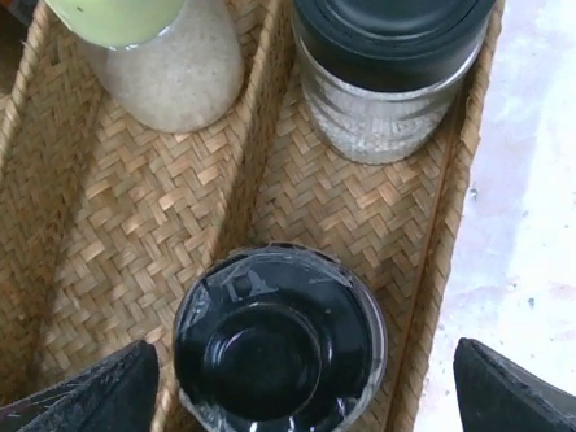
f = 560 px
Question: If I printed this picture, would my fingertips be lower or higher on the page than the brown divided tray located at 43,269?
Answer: Lower

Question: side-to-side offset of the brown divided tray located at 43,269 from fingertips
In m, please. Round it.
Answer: Left 0.12 m

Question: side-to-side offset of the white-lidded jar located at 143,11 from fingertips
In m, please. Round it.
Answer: Left 0.05 m

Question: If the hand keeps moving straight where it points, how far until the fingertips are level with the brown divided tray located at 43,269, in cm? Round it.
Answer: About 9 cm

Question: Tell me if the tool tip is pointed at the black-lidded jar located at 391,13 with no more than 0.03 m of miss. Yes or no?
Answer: No

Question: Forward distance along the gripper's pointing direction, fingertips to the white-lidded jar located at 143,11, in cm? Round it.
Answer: About 10 cm

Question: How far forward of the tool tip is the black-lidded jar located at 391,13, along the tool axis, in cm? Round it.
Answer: About 7 cm

